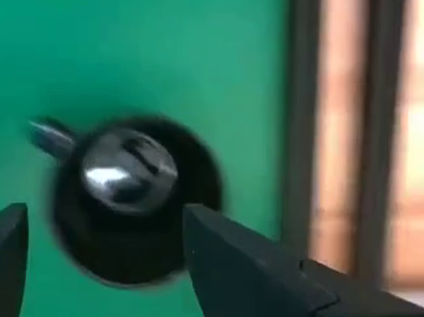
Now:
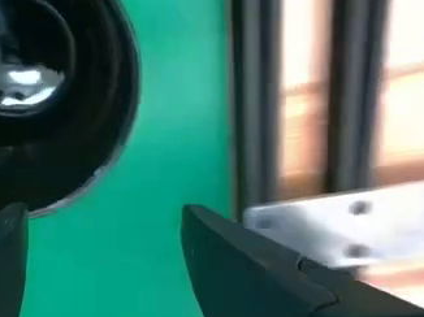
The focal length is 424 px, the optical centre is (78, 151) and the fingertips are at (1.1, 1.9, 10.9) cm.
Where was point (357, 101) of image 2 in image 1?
[375, 226]
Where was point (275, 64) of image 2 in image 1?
[315, 194]
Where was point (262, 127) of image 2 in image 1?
[304, 237]
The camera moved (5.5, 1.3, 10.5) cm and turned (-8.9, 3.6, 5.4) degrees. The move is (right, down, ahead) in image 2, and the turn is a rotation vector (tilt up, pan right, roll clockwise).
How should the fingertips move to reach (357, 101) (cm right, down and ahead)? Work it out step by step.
Match in image 1: (375, 226)
Lens distortion: small
Without the rotation = (375, 226) rotated by (8.9, -3.6, -5.4) degrees = (337, 132)
Disparity in y = 132 - 101 = 31 px
Pixels from centre = 132 - 151 = -19 px
Depth = (focal length · move down - pixels from centre · move ahead) / disparity = (424 · 1.3 - (-19) · 10.5) / 31 = (551.2 - (-199.5)) / 31 = 750.7 / 31 = 24.2 cm
Right of the camera ≈ 16.1 cm
Down from the camera ≈ -2.9 cm
From the fingertips = (right, down, depth) - fingertips = (16.1, -2.9, 24.2) - (1.1, 1.9, 10.9) = (15.0, -4.8, 13.3) cm
Would the fingertips close on that exact spot? no
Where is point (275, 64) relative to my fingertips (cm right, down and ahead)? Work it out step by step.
Match in image 1: (315, 194)
Lens distortion: small
Without the rotation = (315, 194) rotated by (8.9, -3.6, -5.4) degrees = (281, 107)
Disparity in y = 107 - 64 = 43 px
Pixels from centre = 107 - 151 = -44 px
Depth = (focal length · move down - pixels from centre · move ahead) / disparity = (424 · 1.3 - (-44) · 10.5) / 43 = (551.2 - (-462)) / 43 = 1013.2 / 43 = 23.6 cm
Right of the camera = (x - centre x) · depth / focal length = (275 - 78) · 23.6 / 424 = 11.0 cm
Down from the camera = (y - centre y) · depth / focal length = (64 - 151) · 23.6 / 424 = -4.8 cm
From the fingertips = (right, down, depth) - fingertips = (11.0, -4.8, 23.6) - (1.1, 1.9, 10.9) = (9.9, -6.7, 12.7) cm
Would the fingertips close on that exact spot? no
